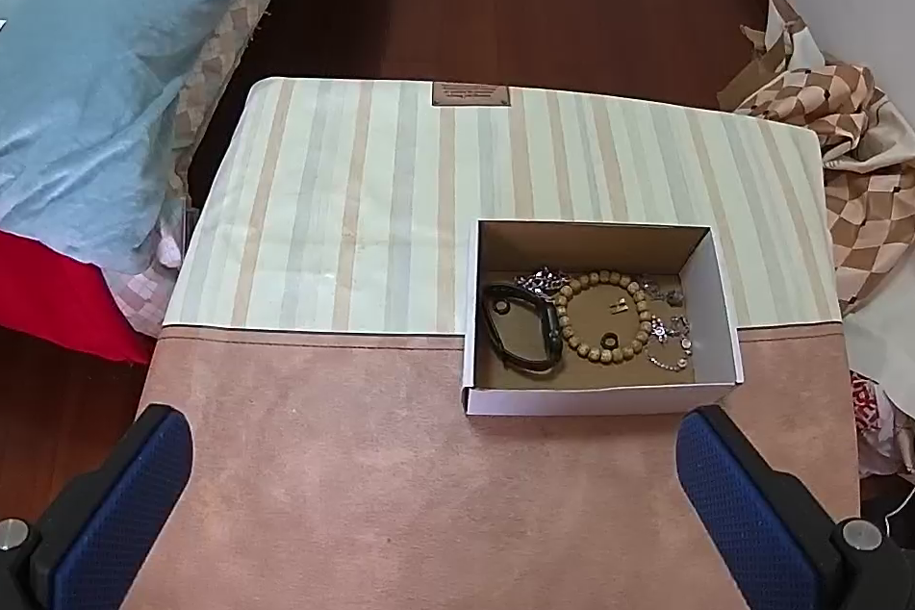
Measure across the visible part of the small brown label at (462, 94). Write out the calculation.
True size ≈ 7.5 cm
Opposite edges: (432, 94), (509, 94)
Size in the image = 509 - 432 = 77 px
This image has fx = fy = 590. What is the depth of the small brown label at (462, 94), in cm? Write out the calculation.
Distance from the camera = focal length × true size / size in the image = 590 × 7.5 / 77 = 57.5 cm
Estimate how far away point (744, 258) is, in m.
0.460
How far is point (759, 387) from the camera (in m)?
0.400
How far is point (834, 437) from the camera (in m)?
0.373
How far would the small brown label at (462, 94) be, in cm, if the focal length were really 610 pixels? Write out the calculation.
Distance from the camera = focal length × true size / size in the image = 610 × 7.5 / 77 = 59.4 cm
